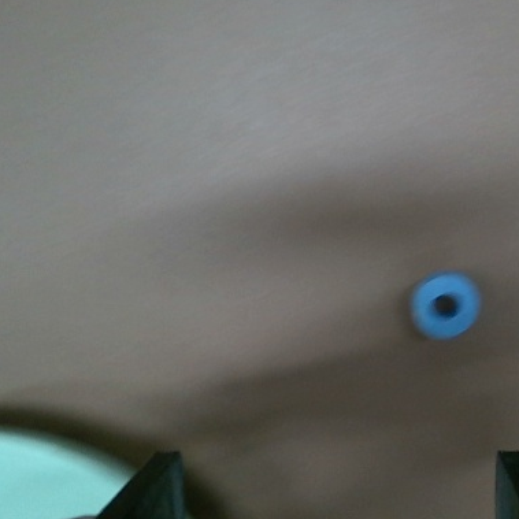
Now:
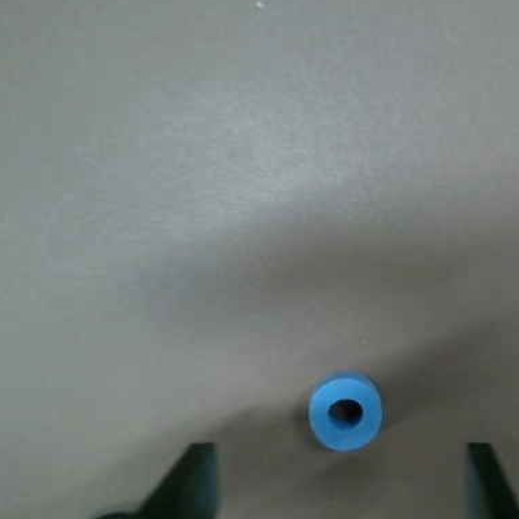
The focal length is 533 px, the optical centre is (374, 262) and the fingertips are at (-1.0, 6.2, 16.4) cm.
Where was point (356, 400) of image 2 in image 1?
[456, 295]
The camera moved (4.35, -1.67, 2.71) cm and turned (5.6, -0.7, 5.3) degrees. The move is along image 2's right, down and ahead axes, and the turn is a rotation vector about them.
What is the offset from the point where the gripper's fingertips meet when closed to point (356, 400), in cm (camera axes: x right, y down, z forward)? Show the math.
Same point in image 1: (456, 295)
Lens distortion: small
With the camera's turn undone = (456, 295) rotated by (-5.6, 0.7, -5.3) degrees = (469, 340)
Parallax in x = 469 - 356 = 113 px
Pixels from centre = 469 - 374 = 95 px
Depth = (focal length · move right - pixels from centre · move ahead) / parallax = (533 · 4.35 - 95 · 2.71) / 113 = (2318.55 - 257.45) / 113 = 2061.1 / 113 = 18.2 cm
Right of the camera = (x - centre x) · depth / focal length = (356 - 374) · 18.2 / 533 = -0.6 cm
Down from the camera = (y - centre y) · depth / focal length = (400 - 262) · 18.2 / 533 = 4.7 cm
Offset = (right, down, depth) - fingertips = (-0.6, 4.7, 18.2) - (-1.0, 6.2, 16.4) = (0.4, -1.5, 1.8) cm
Is that point where the fingertips would close? no
